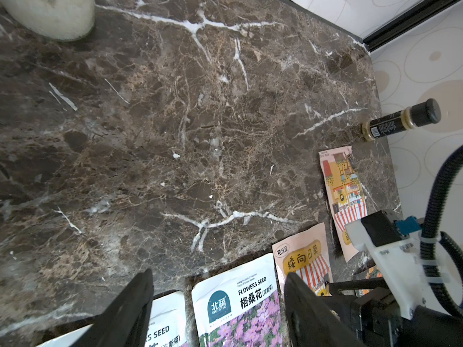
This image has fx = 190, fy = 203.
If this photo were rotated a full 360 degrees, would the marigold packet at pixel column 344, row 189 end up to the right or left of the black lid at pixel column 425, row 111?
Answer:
left
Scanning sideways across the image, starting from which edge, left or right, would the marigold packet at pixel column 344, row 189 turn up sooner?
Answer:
right
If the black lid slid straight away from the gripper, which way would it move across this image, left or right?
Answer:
right
